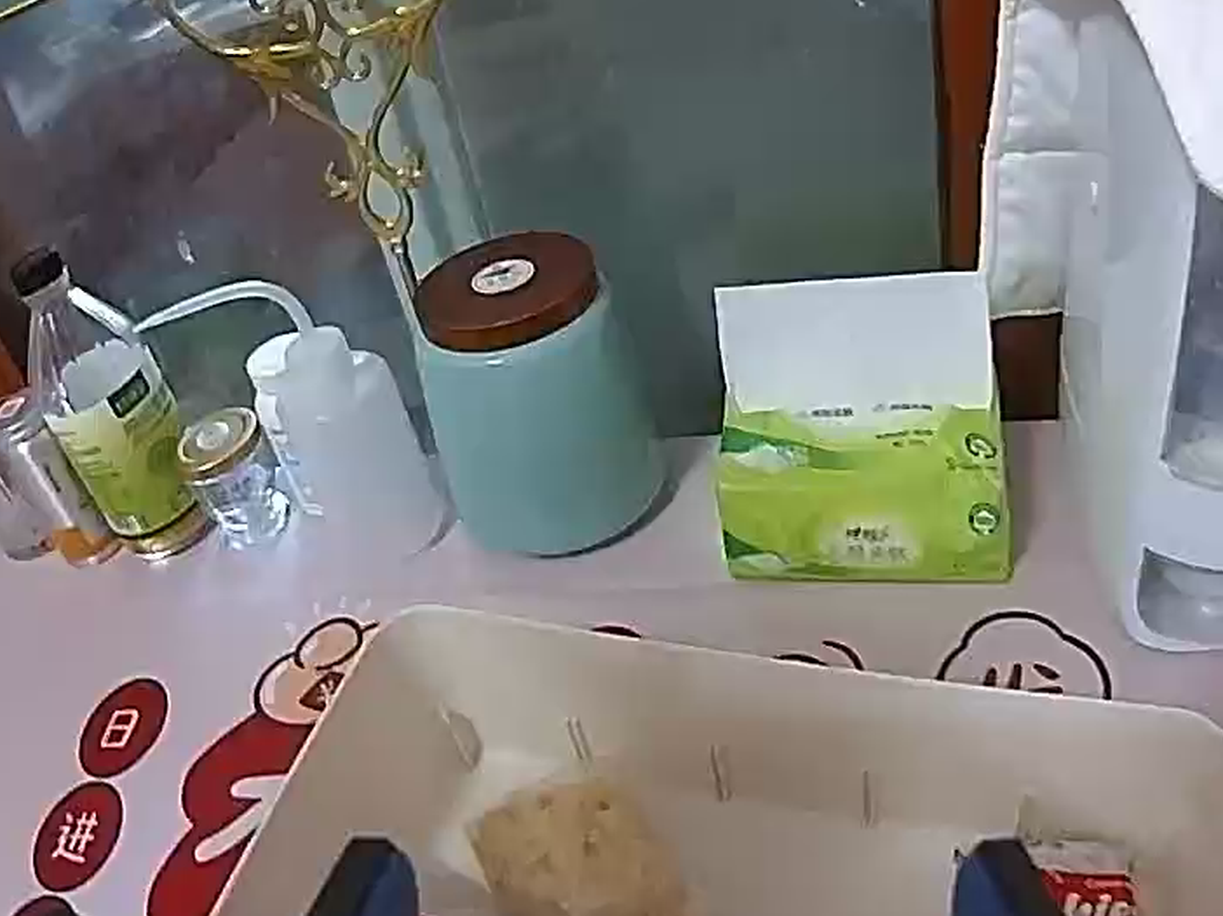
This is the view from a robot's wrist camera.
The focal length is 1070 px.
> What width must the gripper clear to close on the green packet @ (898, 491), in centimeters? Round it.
approx. 7 centimeters
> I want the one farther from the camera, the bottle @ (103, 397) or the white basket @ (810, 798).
the bottle
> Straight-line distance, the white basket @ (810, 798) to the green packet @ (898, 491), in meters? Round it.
approx. 0.13 meters
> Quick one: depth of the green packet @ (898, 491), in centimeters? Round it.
approx. 44 centimeters
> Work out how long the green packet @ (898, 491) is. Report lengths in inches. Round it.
approx. 5 inches
